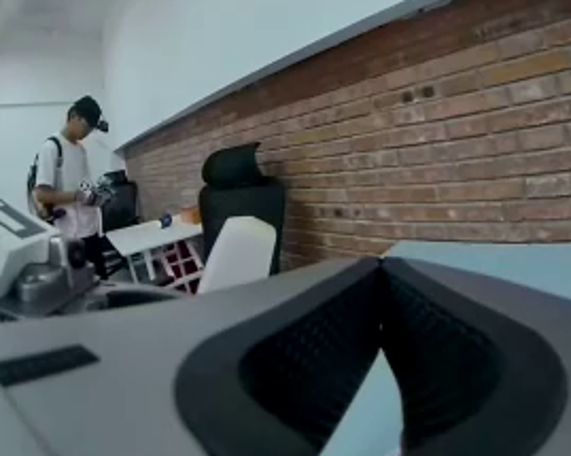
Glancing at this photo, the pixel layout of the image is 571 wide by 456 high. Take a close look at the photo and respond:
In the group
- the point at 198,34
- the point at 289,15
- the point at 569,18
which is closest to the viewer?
the point at 569,18

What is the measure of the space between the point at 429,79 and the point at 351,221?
1.928 feet

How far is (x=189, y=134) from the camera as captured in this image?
2203mm

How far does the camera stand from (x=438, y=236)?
890mm

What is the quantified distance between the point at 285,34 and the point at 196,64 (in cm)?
80.6

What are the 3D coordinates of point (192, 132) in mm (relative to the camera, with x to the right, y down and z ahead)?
(-647, -603, 2164)

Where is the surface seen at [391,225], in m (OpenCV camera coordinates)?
(0.334, 0.004, 1.021)

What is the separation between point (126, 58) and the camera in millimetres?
2915

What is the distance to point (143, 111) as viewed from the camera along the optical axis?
2.626 meters

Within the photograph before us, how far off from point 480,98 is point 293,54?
0.631m

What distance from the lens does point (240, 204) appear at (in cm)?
137.2

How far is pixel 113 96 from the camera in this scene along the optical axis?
374.6cm

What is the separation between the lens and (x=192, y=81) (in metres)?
1.667

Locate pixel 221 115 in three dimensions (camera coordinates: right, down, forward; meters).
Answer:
(-0.372, -0.593, 1.748)

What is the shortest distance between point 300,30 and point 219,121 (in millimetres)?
985

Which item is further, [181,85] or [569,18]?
[181,85]

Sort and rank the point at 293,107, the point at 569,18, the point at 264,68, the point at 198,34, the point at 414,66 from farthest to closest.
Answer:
the point at 198,34 → the point at 293,107 → the point at 264,68 → the point at 414,66 → the point at 569,18

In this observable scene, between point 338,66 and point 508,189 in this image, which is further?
point 338,66

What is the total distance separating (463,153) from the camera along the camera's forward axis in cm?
73.4

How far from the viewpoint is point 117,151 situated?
4342 millimetres

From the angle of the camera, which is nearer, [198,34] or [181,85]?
[198,34]

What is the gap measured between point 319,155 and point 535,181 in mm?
768

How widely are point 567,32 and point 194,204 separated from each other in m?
2.402
